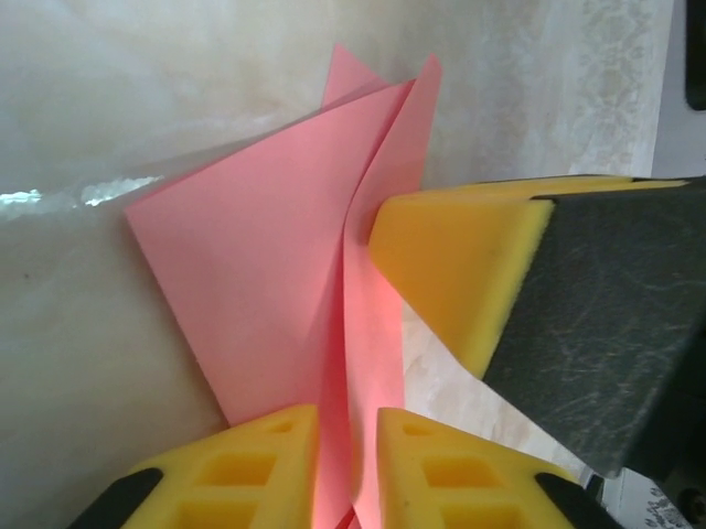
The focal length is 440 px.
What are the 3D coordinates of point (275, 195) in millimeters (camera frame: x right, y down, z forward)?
(-14, -15, 87)

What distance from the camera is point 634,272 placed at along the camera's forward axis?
65mm

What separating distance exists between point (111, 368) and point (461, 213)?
67 millimetres

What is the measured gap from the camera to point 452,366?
0.159 metres

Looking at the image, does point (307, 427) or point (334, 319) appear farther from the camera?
point (334, 319)

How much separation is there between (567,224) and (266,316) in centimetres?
5.8

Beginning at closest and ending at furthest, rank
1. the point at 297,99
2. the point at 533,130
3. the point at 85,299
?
1. the point at 85,299
2. the point at 297,99
3. the point at 533,130

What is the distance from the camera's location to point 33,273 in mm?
59

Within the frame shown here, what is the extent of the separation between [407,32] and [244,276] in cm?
7.6

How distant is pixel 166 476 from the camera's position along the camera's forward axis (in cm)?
6.3

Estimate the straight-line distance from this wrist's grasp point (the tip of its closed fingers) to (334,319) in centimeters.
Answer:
2.5

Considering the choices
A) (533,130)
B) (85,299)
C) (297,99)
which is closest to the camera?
(85,299)

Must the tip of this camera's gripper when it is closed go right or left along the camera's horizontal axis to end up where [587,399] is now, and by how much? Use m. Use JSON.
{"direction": "right", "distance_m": 0.039}

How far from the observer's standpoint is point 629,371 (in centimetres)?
6.8

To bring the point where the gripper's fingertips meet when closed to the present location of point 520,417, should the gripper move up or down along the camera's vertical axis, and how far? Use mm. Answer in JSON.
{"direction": "down", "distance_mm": 44}

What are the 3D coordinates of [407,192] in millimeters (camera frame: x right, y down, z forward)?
(17, -21, 120)

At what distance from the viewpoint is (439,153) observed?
131mm

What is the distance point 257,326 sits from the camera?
8.9 cm

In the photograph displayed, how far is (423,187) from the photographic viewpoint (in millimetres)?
127

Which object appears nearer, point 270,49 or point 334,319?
point 270,49

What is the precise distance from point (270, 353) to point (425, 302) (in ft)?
0.112

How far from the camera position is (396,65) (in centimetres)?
11.0

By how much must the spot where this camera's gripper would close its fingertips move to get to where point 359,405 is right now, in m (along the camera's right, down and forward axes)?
(0.003, 0.003, 0.024)

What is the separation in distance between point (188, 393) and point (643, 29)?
1.299ft

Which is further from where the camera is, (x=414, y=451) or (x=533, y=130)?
(x=533, y=130)

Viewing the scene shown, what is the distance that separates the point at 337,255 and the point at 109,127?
0.179ft

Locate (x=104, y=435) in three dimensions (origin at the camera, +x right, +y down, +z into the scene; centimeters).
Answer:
(-3.9, 2.7, 6.9)
